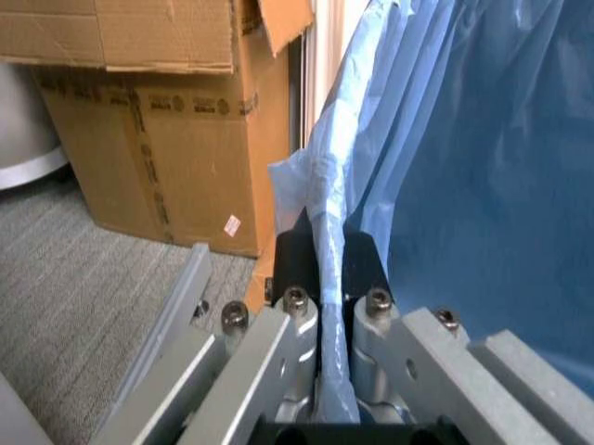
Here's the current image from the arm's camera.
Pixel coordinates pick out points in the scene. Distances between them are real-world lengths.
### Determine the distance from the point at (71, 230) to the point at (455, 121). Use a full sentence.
As the crow flies, the point at (71, 230) to the point at (455, 121) is 1.016m.

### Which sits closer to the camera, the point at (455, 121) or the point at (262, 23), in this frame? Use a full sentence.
Looking at the point at (455, 121) and the point at (262, 23), what sits nearer the lens is the point at (455, 121).

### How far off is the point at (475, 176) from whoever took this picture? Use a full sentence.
From where the picture was taken, the point at (475, 176) is about 0.202m away.

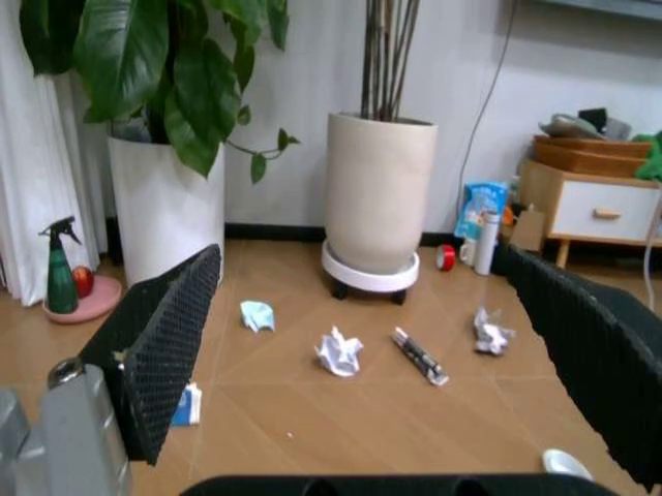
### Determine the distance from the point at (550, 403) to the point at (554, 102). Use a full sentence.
As the crow flies, the point at (550, 403) to the point at (554, 102) is 1.275m.

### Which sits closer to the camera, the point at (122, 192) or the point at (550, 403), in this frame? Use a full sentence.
Looking at the point at (122, 192) and the point at (550, 403), what sits nearer the lens is the point at (550, 403).

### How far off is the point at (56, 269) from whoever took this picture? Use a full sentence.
From where the picture was taken, the point at (56, 269) is about 1.004m away.

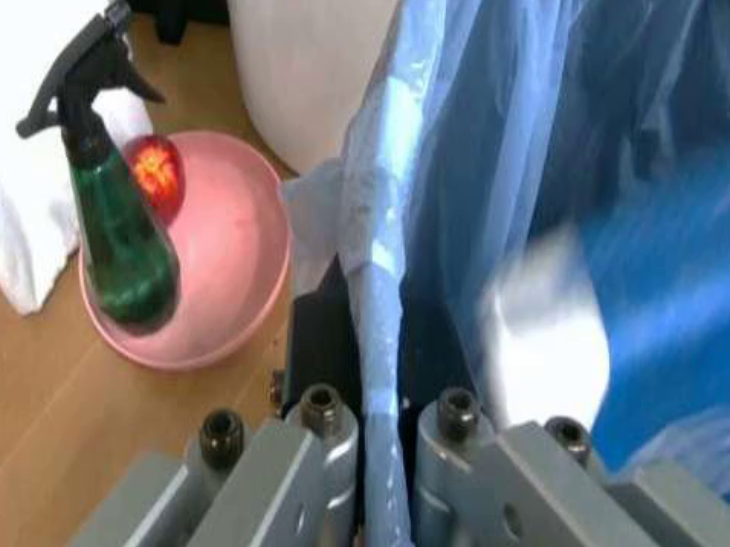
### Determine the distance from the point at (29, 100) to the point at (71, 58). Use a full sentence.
As the crow flies, the point at (29, 100) to the point at (71, 58) is 0.125m.

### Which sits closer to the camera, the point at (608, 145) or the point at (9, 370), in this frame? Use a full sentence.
Looking at the point at (608, 145) and the point at (9, 370), what sits nearer the lens is the point at (608, 145).

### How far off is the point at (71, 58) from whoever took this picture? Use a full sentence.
From where the picture was taken, the point at (71, 58) is about 0.295m away.

